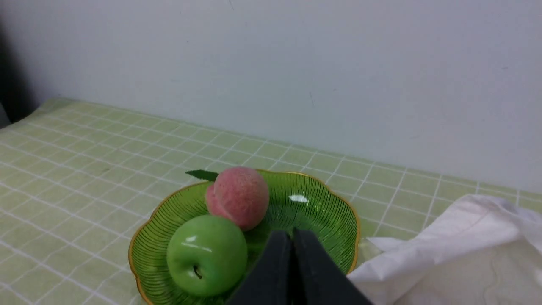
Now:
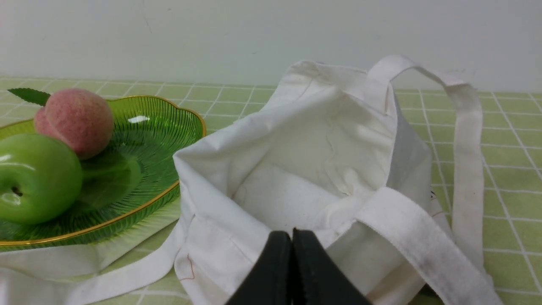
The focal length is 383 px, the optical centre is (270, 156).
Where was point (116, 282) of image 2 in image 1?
out of view
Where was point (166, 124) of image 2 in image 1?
[317, 206]
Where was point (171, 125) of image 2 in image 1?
[322, 208]
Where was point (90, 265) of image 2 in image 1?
out of view
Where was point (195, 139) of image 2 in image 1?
[348, 231]
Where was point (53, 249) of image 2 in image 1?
out of view
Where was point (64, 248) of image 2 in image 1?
out of view
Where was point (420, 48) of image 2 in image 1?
out of view
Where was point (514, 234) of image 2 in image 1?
out of view
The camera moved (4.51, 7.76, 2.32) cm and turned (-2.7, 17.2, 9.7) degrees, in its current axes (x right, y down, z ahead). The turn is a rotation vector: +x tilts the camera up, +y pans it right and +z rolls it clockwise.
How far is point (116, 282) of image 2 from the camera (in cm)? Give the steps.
Same point in image 1: out of view, so can't triangulate
Depth ~ 28.5 cm
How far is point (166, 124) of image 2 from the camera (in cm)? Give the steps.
Same point in image 1: (317, 206)
Lens distortion: small
Corrected for the turn = (317, 206) rotated by (2.7, -17.2, -9.7) degrees = (208, 189)
Shift in y = 189 - 124 = 65 px
Pixels from centre = 189 - 156 = 33 px
Depth = (focal length * move down - pixels from centre * move ahead) / shift = (383 * 7.76 - 33 * 2.32) / 65 = (2972.08 - 76.56) / 65 = 2895.52 / 65 = 44.5 cm
